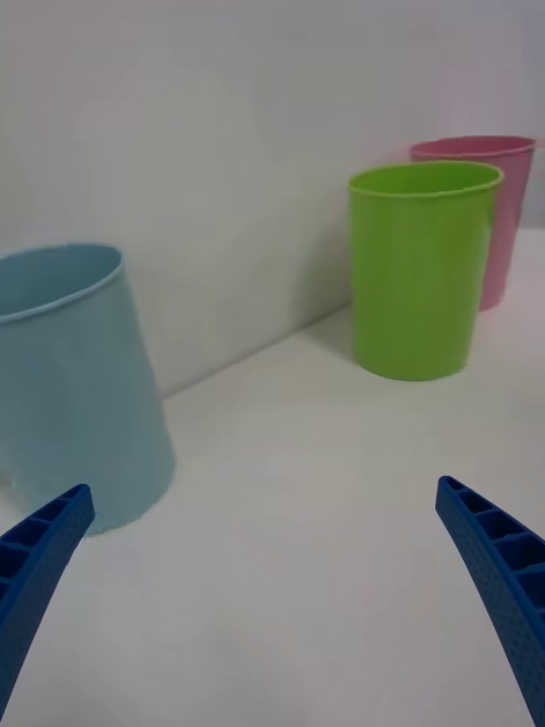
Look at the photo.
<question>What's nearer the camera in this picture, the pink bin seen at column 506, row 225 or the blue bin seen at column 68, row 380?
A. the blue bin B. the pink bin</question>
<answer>A. the blue bin</answer>
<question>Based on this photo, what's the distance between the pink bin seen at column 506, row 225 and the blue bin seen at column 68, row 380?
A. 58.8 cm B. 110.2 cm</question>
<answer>A. 58.8 cm</answer>
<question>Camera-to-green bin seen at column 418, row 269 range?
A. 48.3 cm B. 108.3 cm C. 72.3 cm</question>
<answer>A. 48.3 cm</answer>
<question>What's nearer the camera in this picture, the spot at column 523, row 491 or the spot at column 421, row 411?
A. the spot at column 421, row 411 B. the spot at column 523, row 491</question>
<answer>B. the spot at column 523, row 491</answer>
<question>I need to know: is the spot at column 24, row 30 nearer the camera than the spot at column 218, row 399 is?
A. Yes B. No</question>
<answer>A. Yes</answer>
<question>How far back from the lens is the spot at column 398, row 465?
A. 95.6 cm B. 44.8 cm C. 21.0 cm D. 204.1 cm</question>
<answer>B. 44.8 cm</answer>
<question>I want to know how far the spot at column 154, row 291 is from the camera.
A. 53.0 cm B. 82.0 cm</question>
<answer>A. 53.0 cm</answer>
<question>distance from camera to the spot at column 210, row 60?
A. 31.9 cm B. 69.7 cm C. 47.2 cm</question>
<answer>C. 47.2 cm</answer>
